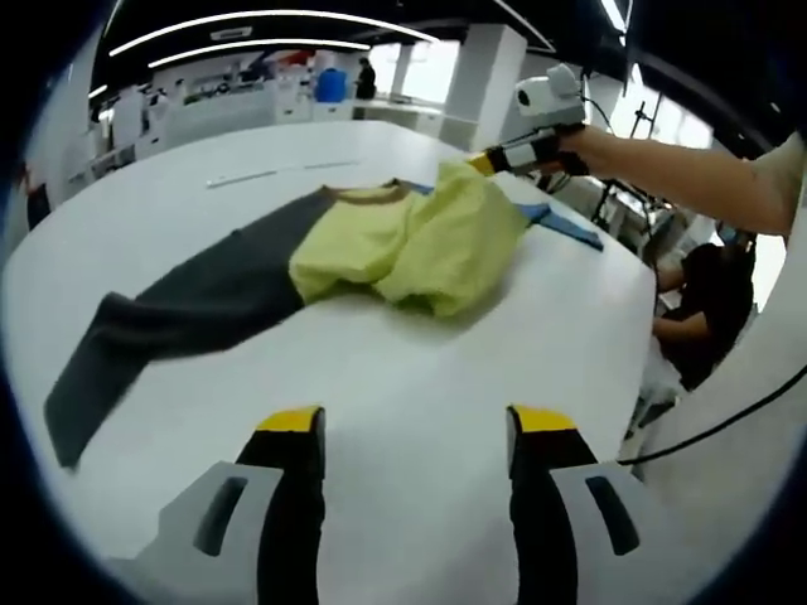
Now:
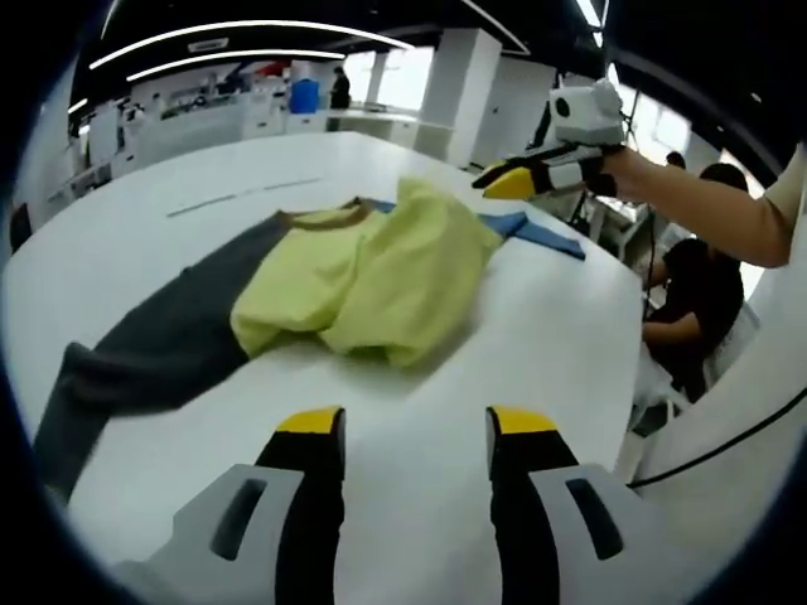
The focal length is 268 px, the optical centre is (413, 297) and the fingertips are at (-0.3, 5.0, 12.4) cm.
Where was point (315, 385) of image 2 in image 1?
[366, 331]
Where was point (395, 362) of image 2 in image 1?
[439, 312]
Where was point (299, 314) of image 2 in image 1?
[358, 264]
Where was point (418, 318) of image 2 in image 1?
[462, 274]
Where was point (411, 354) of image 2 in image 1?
[455, 305]
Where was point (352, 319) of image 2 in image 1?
[404, 273]
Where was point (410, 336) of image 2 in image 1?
[456, 288]
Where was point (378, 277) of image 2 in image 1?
[427, 240]
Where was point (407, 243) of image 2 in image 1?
[453, 213]
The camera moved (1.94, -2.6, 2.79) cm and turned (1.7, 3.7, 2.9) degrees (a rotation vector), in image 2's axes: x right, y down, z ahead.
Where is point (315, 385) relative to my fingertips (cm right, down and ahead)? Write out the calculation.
In image 1: (366, 331)
Lens distortion: too large to triangulate
Depth by eye ≈ 15.8 cm
Right of the camera ≈ -6.3 cm
Down from the camera ≈ 5.6 cm
Offset = (right, down, depth) - fingertips = (-6.3, 5.6, 15.8) - (-0.3, 5.0, 12.4) = (-6.0, 0.6, 3.4) cm
Between the fingers? no
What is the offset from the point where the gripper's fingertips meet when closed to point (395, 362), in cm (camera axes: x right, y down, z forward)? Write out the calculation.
In image 1: (439, 312)
Lens distortion: small
Corrected for the turn = (439, 312) rotated by (-1.7, -3.7, -2.9) degrees = (423, 319)
Disparity in y = 319 - 362 = -43 px
Pixels from centre = 319 - 297 = 22 px
Depth = (focal length * move down - pixels from centre * move ahead) / disparity = (268 * (-2.6) - 22 * 2.79) / (-43) = (-696.8 - 61.38) / (-43) = -758.18 / (-43) = 17.6 cm
Right of the camera = (x - centre x) * depth / focal length = (395 - 413) * 17.6 / 268 = -1.2 cm
Down from the camera = (y - centre y) * depth / focal length = (362 - 297) * 17.6 / 268 = 4.3 cm
Offset = (right, down, depth) - fingertips = (-1.2, 4.3, 17.6) - (-0.3, 5.0, 12.4) = (-0.9, -0.7, 5.2) cm
Between the fingers? no
